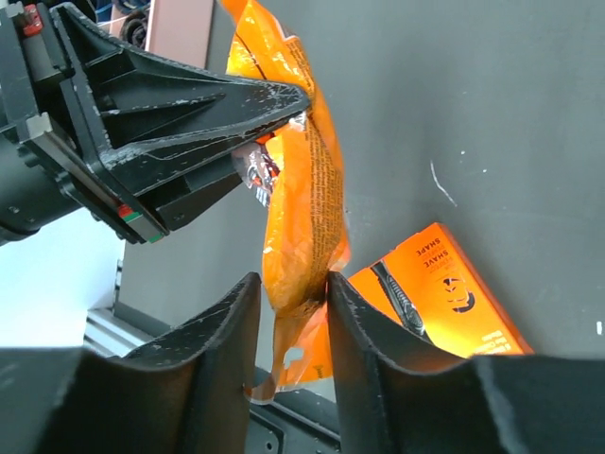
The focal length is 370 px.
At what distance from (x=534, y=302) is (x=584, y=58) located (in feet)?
0.53

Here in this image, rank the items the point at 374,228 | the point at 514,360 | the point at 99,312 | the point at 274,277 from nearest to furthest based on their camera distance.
the point at 514,360
the point at 274,277
the point at 374,228
the point at 99,312

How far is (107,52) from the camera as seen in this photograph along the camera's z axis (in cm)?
15.7

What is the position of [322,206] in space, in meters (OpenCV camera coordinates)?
(0.007, -0.009, 0.136)

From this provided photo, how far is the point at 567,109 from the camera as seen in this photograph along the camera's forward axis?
0.786 ft

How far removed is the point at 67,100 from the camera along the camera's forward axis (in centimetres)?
13.5

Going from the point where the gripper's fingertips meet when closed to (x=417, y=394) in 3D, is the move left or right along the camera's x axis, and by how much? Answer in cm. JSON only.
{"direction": "right", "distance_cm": 1.8}

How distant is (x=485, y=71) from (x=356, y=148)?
0.11 metres

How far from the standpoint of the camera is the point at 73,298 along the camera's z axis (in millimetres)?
582

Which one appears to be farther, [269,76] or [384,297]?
[384,297]

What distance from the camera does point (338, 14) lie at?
0.34 m

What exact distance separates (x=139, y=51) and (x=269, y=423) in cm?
34.2

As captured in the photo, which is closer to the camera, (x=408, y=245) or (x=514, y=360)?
(x=514, y=360)

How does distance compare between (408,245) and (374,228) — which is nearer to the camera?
(408,245)

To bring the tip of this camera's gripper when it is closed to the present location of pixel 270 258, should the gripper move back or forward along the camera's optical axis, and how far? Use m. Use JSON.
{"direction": "back", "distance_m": 0.024}

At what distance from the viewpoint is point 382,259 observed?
0.28m

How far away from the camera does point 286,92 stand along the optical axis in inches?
5.97

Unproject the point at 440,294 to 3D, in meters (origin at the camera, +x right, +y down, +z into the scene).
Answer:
(0.096, 0.045, 0.259)

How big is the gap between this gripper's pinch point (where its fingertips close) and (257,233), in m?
0.24

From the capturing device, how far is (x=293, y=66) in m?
0.15

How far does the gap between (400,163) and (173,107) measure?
205 millimetres

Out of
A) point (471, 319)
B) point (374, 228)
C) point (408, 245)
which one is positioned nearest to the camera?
point (471, 319)

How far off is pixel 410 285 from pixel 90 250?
52.9 centimetres

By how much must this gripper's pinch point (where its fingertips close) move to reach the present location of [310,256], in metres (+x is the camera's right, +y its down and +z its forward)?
(0.006, -0.011, -0.020)

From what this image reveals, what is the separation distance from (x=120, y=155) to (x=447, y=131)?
0.24m

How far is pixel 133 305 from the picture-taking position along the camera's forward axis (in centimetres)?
51.8

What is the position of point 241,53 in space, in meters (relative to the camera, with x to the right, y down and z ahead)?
(-0.026, -0.076, 0.159)
